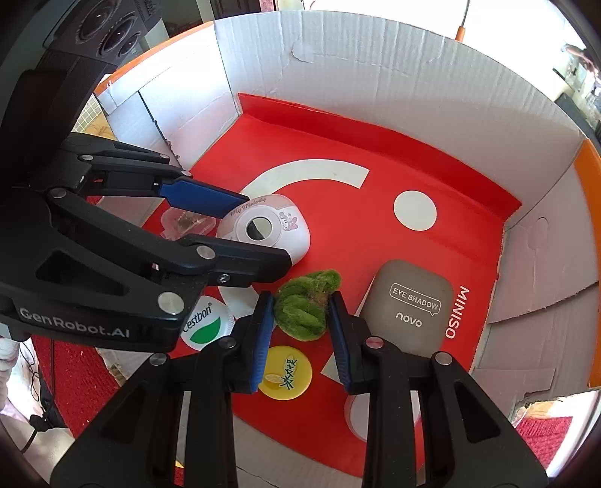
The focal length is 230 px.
The 3D distance between pixel (344,261) and pixel (346,75) comes to 16.3 cm.
The camera is separated from pixel (178,97) by 16.5 cm.
The camera is separated from pixel (346,75) by 16.7 cm.
From the lens, pixel (416,225) is about 15.4 cm away.
